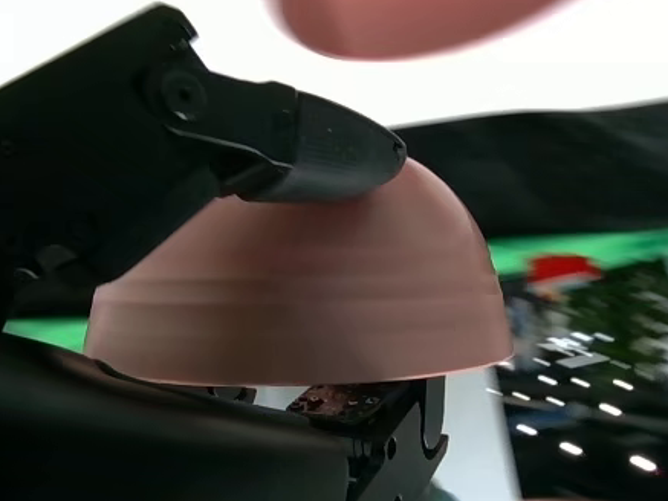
<question>Need the closer of point (x=334, y=193) and point (x=271, y=466) to the camera.</question>
<answer>Point (x=271, y=466)</answer>
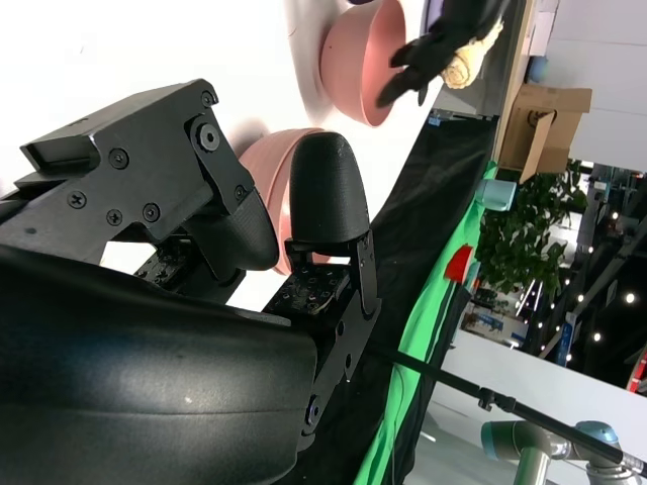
<question>Need the closer of point (x=476, y=161) and point (x=179, y=20) to the camera.</question>
<answer>Point (x=179, y=20)</answer>
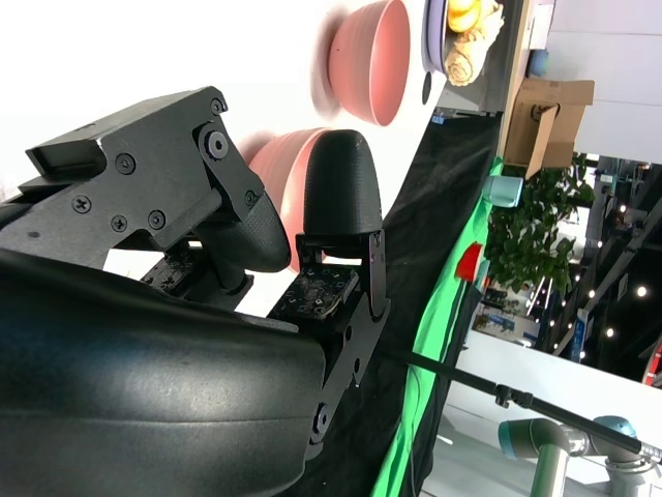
<question>Need the closer of point (x=375, y=421) and point (x=548, y=191) to the camera.</question>
<answer>Point (x=375, y=421)</answer>
